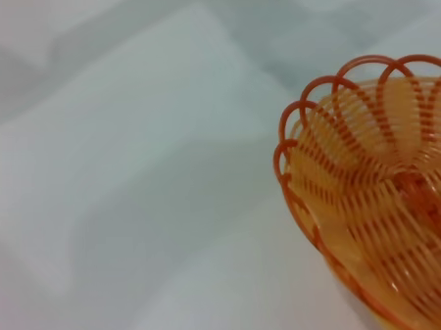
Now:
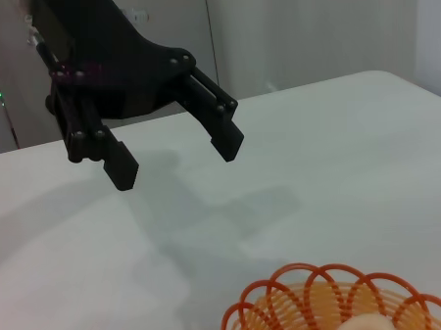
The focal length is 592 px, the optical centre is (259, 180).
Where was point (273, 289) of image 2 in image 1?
[340, 87]
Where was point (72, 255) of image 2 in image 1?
[122, 63]
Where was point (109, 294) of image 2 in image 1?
[162, 103]
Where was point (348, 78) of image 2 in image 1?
out of view
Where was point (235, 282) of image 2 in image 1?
[298, 89]
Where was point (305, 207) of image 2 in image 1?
[381, 6]
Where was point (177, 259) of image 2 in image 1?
[234, 66]
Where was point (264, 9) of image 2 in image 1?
out of view
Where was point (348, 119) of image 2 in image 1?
out of view
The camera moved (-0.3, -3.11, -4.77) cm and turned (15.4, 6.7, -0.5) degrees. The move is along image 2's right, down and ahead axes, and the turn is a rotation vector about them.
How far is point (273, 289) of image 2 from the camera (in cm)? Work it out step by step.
In image 1: (340, 87)
Lens distortion: small
Without the rotation = (340, 87) rotated by (-15.4, -6.7, 0.5) degrees = (270, 248)
Parallax in y = 248 - 289 = -41 px
Pixels from centre = 248 - 180 = 68 px
Depth = (focal length × move down - pixels from centre × move ahead) / parallax = (592 × (-3.11) - 68 × (-4.77)) / (-41) = (-1841.12 - (-324.36)) / (-41) = -1516.76 / (-41) = 37.0 cm
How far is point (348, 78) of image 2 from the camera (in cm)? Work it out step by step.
In image 1: out of view, so can't triangulate
Depth ≈ 85.1 cm
